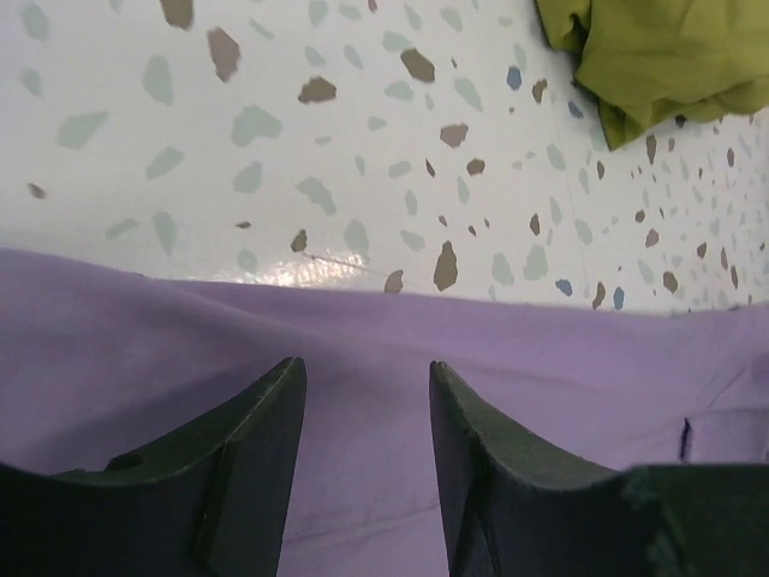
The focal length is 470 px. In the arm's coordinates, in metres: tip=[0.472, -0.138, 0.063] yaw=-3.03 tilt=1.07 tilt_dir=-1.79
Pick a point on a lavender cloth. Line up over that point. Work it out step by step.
Lavender cloth: at (102, 343)
Spot straight below the gripper: (318, 367)
Error right in the image ≈ -0.073 m
Error up in the image ≈ 0.007 m
Image right, in the arm's axes = (cos(yaw), sin(yaw)) = (cos(-3.03), sin(-3.03)) = (-0.994, -0.111)
Image up, in the arm's axes = (-sin(yaw), cos(yaw)) = (0.111, -0.994)
Move = error right × image right + error up × image up = -0.073 × (-0.994, -0.111) + 0.007 × (0.111, -0.994) = (0.073, 0.001) m
Goal = tip + move = (0.472, -0.138) + (0.073, 0.001) = (0.545, -0.137) m
Distance to move = √(0.073² + 0.001²) = 0.073 m
Already lined up (within 0.02 m)? 0.073 ≥ 0.02, so no
